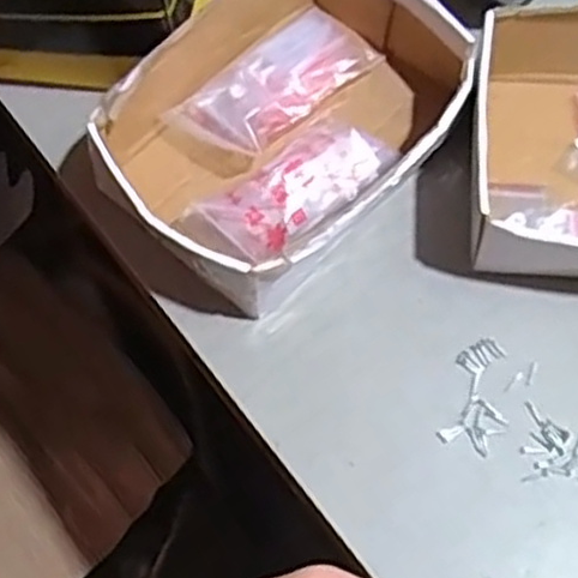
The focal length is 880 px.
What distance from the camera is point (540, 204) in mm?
565

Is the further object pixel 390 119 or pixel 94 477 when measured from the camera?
pixel 94 477

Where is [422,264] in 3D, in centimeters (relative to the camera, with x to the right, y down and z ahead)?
(8.6, -1.6, 56.1)

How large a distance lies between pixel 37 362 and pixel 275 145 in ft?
1.749

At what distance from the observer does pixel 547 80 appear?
2.001ft

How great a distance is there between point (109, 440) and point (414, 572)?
576 millimetres

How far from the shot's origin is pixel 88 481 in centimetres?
99.4

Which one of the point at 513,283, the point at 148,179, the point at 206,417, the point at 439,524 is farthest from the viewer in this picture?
the point at 206,417

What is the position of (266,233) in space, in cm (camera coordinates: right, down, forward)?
(-1.4, -3.4, 54.3)

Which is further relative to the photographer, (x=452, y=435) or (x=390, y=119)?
(x=390, y=119)

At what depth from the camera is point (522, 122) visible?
595 millimetres

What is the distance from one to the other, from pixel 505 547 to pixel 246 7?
386mm

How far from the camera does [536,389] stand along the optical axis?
519 millimetres

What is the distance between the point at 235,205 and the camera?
1.792ft

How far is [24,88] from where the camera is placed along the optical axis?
0.641 meters

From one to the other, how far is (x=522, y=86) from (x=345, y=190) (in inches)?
6.24

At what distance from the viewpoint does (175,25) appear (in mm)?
567

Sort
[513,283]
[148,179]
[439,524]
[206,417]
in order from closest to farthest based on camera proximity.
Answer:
1. [439,524]
2. [513,283]
3. [148,179]
4. [206,417]

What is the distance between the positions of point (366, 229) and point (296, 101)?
10.4cm

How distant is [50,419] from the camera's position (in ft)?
3.313

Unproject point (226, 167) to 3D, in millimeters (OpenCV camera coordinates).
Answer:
(-43, -83, 600)

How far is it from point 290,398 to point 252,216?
114mm

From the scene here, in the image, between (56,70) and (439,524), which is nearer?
(439,524)
